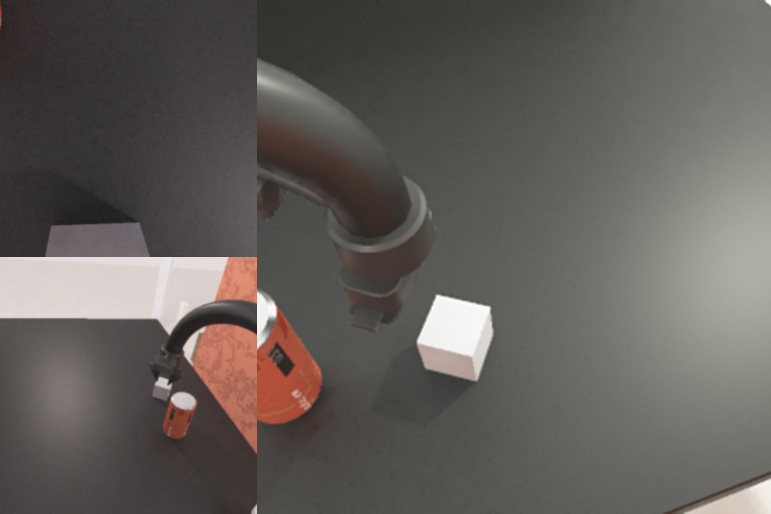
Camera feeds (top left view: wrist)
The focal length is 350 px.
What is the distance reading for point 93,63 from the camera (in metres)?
0.179

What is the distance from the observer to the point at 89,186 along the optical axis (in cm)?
19.4

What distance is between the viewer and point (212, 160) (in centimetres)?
19.9

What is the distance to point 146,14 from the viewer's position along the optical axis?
0.581 feet

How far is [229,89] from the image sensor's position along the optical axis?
191 mm

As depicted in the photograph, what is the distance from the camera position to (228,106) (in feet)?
0.633
